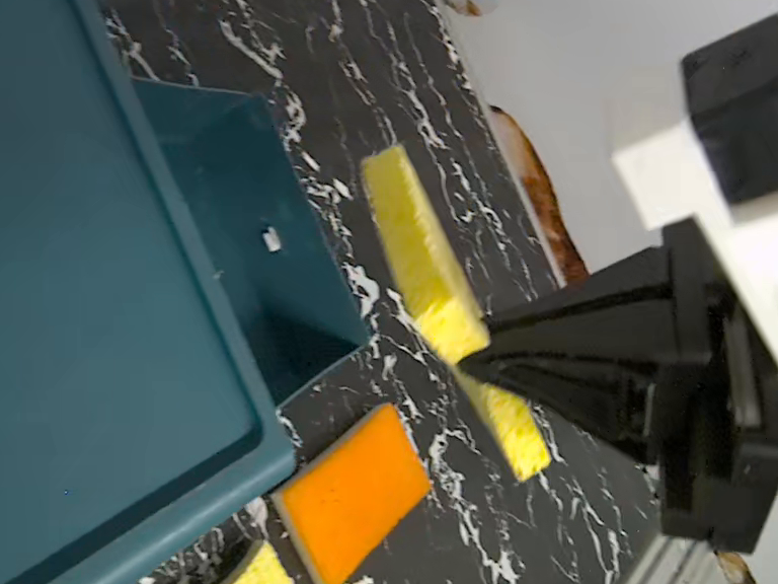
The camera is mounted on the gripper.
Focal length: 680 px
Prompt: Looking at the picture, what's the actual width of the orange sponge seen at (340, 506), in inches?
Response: about 2.8 in

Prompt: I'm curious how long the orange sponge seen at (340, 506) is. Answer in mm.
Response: about 113 mm

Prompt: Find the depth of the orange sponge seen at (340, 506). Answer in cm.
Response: about 46.4 cm

